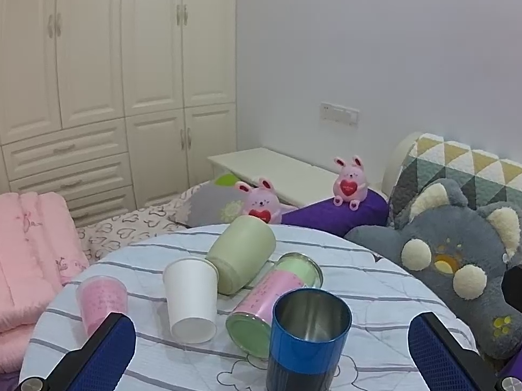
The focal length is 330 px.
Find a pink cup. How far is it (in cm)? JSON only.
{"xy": [101, 303], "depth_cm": 33.8}
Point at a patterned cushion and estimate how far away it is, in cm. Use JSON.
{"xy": [492, 184], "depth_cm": 84.5}
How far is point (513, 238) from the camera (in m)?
0.714
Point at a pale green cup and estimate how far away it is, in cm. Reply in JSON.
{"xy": [242, 255], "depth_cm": 43.9}
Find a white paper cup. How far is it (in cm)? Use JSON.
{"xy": [191, 300], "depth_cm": 35.6}
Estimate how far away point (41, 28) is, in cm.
126.6
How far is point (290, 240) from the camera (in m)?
0.572
